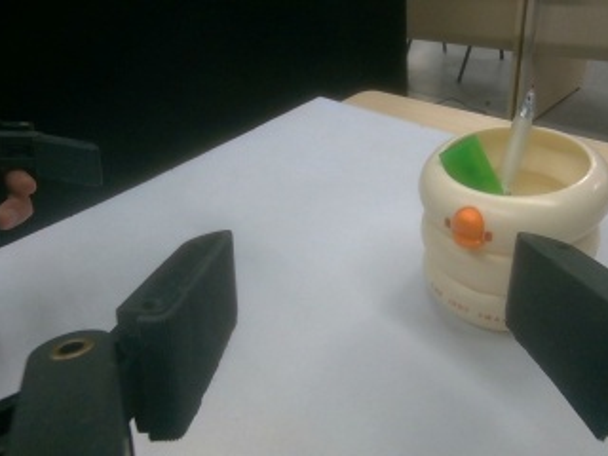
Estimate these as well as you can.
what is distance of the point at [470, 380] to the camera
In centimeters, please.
23.0 centimeters
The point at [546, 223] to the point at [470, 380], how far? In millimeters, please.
100 millimeters
